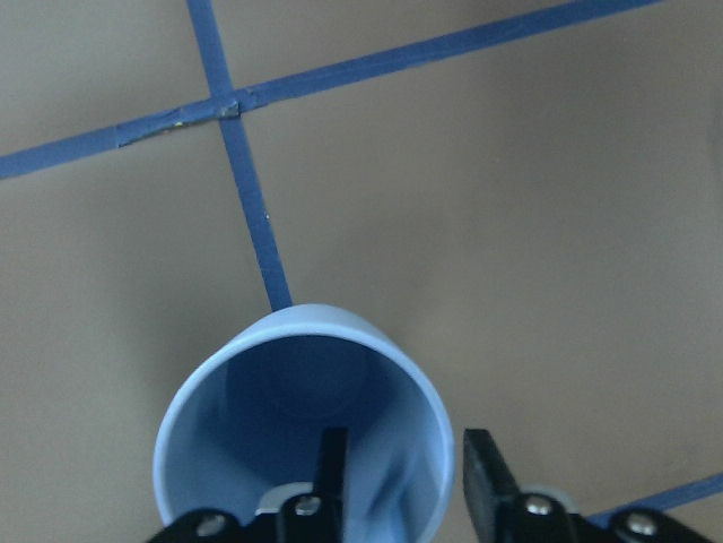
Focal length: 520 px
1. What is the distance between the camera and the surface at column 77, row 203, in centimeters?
It's about 23.1 cm away.
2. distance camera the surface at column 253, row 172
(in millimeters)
It's 235 mm away.
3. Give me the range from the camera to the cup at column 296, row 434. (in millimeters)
The depth is 225 mm.
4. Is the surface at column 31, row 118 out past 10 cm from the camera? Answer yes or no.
Yes
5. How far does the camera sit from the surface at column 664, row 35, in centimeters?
It's roughly 24.3 cm from the lens.
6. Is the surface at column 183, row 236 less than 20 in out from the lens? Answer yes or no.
Yes
